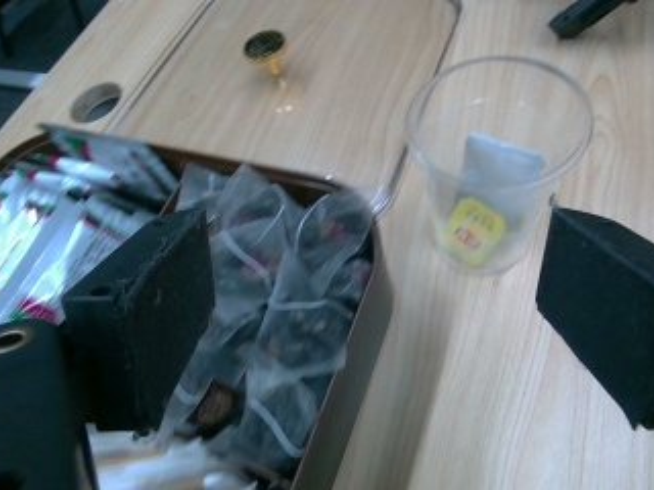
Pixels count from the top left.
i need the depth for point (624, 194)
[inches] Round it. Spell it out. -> Ten inches
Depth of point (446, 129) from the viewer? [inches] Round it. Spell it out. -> Eight inches
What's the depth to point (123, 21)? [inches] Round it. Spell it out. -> Eighteen inches
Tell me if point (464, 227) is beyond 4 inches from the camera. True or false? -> True
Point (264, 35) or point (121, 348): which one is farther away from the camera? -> Point (264, 35)
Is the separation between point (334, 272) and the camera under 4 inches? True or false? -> False
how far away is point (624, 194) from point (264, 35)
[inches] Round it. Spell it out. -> Eleven inches
